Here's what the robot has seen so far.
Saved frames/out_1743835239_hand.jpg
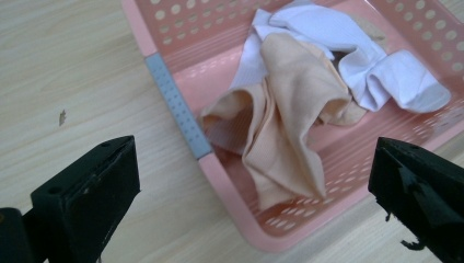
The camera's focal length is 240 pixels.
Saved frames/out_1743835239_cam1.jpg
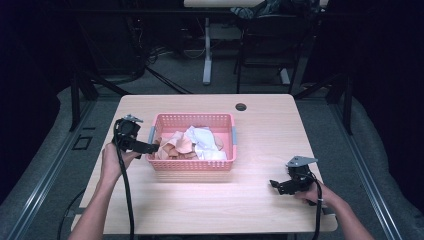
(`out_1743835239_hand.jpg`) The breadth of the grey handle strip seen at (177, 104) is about 0.011 meters.
